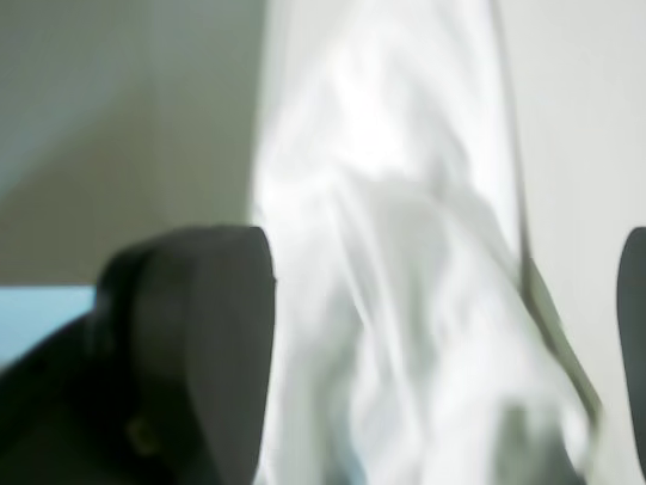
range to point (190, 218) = 75.4 cm
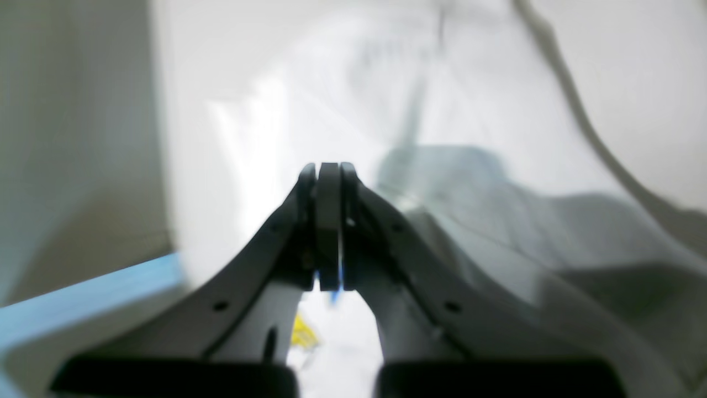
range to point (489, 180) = 11.3 cm
